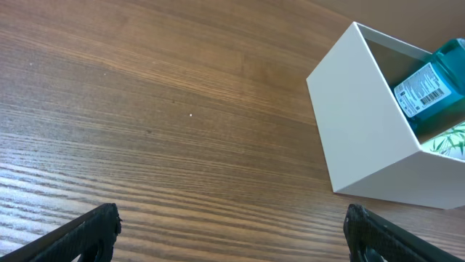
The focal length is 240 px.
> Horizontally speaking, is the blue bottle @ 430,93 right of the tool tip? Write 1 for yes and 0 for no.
1
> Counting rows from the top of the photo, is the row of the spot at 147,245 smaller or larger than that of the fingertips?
larger
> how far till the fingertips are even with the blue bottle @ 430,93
22.8 centimetres
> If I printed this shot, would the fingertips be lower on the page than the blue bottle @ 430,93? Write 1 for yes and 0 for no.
1
